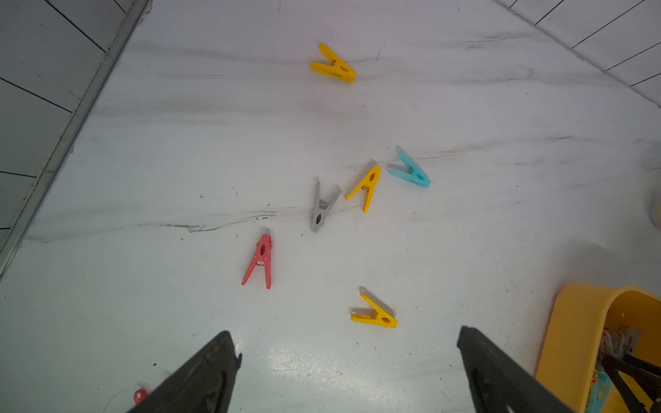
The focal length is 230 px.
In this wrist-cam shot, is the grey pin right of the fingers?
Nope
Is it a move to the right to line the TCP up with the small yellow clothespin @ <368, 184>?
Yep
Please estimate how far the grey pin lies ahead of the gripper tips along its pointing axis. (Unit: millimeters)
185 mm
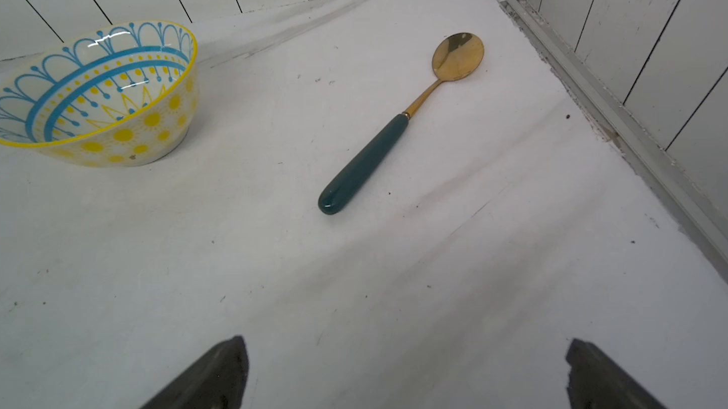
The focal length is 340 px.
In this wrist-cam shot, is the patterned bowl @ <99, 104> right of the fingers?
Nope
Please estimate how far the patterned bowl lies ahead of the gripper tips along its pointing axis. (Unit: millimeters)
184 mm
